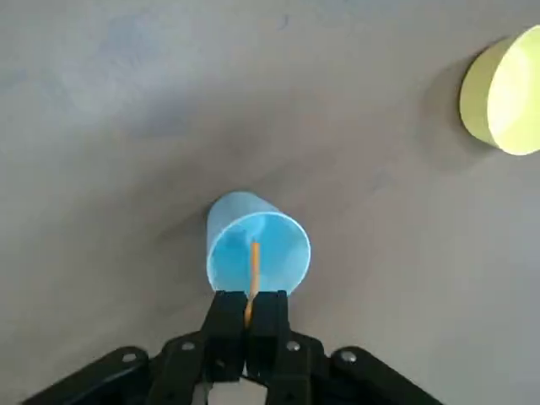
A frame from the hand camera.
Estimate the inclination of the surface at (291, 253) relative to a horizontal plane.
roughly 84°
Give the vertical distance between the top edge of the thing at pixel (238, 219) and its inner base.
roughly 0.080 m
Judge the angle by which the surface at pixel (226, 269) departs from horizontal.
roughly 80°
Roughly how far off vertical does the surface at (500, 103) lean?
roughly 87°
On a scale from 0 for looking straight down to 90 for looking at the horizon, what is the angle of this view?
roughly 24°
